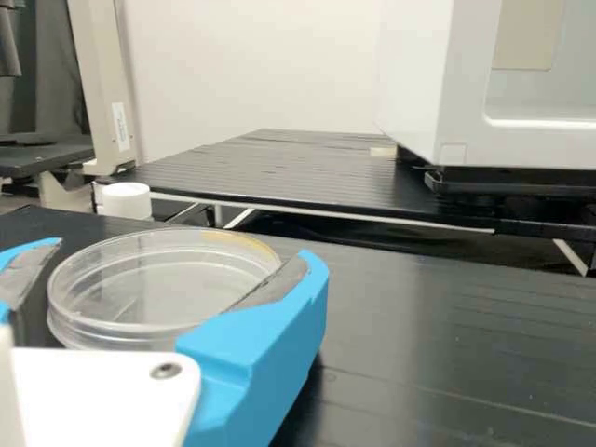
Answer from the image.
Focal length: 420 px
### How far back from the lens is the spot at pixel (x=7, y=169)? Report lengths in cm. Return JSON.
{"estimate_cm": 41.4}

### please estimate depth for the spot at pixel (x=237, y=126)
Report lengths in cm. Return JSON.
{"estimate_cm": 126.4}

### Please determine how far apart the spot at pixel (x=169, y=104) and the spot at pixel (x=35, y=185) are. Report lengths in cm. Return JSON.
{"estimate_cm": 93.8}

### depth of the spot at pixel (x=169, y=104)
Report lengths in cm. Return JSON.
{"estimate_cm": 131.7}

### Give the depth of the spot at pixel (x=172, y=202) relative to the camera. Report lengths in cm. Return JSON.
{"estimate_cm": 44.4}

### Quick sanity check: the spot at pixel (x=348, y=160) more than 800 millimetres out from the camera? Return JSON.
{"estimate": false}

